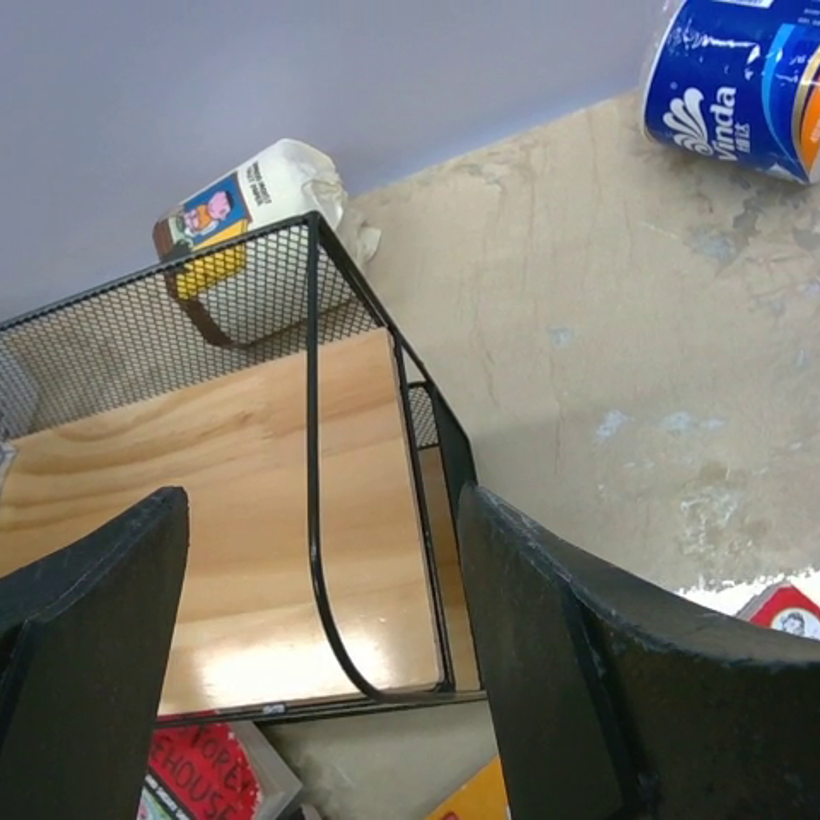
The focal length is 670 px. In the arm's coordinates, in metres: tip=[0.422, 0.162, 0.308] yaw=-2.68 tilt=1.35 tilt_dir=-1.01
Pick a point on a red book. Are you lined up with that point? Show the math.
Red book: at (781, 607)
Spot straight below the gripper: (530, 651)
Offset right in the picture ≈ 0.122 m
Offset up in the picture ≈ 0.007 m
Picture right, in the arm's axes = (cos(yaw), sin(yaw)) = (cos(-2.68), sin(-2.68)) = (-0.895, -0.445)
Picture up, in the arm's axes = (-sin(yaw), cos(yaw)) = (0.445, -0.895)
Move = offset right × picture right + offset up × picture up = 0.122 × (-0.895, -0.445) + 0.007 × (0.445, -0.895) = (-0.106, -0.061) m
Target = tip + move = (0.422, 0.162) + (-0.106, -0.061) = (0.316, 0.101) m
Distance to move = √((-0.106)² + (-0.061)²) = 0.122 m
Lined up (within 0.02 m)? 0.122 ≥ 0.02, so no
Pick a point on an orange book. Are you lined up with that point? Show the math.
Orange book: at (477, 793)
Spot straight below the gripper: (530, 651)
Offset right in the picture ≈ -0.032 m
Offset up in the picture ≈ -0.072 m
Picture right, in the arm's axes = (cos(yaw), sin(yaw)) = (cos(-2.68), sin(-2.68)) = (-0.895, -0.445)
Picture up, in the arm's axes = (-sin(yaw), cos(yaw)) = (0.445, -0.895)
Move = offset right × picture right + offset up × picture up = -0.032 × (-0.895, -0.445) + (-0.072) × (0.445, -0.895) = (-0.003, 0.079) m
Target = tip + move = (0.422, 0.162) + (-0.003, 0.079) = (0.419, 0.241) m
Distance to move = √((-0.003)² + 0.079²) = 0.079 m
Lined up (within 0.02 m)? 0.079 ≥ 0.02, so no
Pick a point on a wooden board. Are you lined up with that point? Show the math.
Wooden board: at (222, 436)
Spot straight below the gripper: (530, 651)
Offset right in the picture ≈ -0.103 m
Offset up in the picture ≈ 0.081 m
Picture right, in the arm's axes = (cos(yaw), sin(yaw)) = (cos(-2.68), sin(-2.68)) = (-0.895, -0.445)
Picture up, in the arm's axes = (-sin(yaw), cos(yaw)) = (0.445, -0.895)
Move = offset right × picture right + offset up × picture up = -0.103 × (-0.895, -0.445) + 0.081 × (0.445, -0.895) = (0.128, -0.027) m
Target = tip + move = (0.422, 0.162) + (0.128, -0.027) = (0.550, 0.135) m
Distance to move = √(0.128² + (-0.027)²) = 0.131 m
Lined up (within 0.02 m)? 0.131 ≥ 0.02, so no
